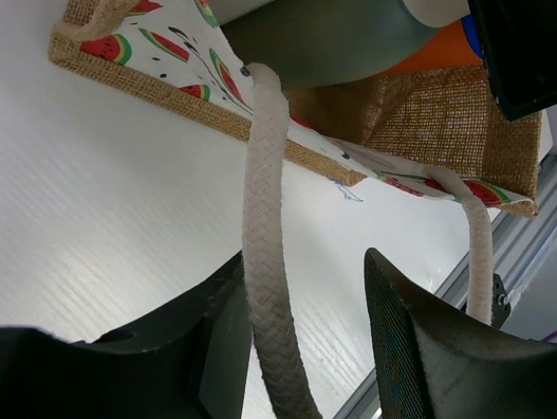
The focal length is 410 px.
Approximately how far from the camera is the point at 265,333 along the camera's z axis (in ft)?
0.30

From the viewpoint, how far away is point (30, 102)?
0.704 feet

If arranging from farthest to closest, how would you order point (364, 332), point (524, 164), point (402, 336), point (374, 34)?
point (364, 332) → point (524, 164) → point (374, 34) → point (402, 336)

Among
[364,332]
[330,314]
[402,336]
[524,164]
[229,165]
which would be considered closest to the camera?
[402,336]

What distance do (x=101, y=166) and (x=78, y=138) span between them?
1.9cm

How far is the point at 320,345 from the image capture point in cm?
34.5

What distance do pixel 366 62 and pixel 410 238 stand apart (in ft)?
0.77

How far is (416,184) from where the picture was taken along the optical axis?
0.554ft

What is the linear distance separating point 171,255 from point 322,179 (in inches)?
4.96

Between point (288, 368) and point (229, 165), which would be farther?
point (229, 165)

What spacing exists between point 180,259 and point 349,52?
6.43 inches

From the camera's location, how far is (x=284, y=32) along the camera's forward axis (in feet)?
0.64

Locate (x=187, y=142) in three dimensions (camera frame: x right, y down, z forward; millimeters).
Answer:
(-56, -42, 259)

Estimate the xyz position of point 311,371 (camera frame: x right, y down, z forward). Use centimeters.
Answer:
(2.8, 13.6, 34.4)

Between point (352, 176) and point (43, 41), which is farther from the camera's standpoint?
point (352, 176)

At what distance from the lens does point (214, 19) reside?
0.341ft

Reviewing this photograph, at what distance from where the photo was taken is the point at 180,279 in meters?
0.27

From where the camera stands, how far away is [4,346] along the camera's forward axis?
0.04m

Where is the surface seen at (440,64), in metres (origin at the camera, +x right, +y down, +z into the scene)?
(0.092, -0.083, 0.227)

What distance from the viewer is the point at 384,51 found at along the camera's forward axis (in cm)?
17.9

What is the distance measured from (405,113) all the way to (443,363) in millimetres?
242

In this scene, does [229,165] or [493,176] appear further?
[229,165]

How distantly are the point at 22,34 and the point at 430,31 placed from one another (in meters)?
0.19
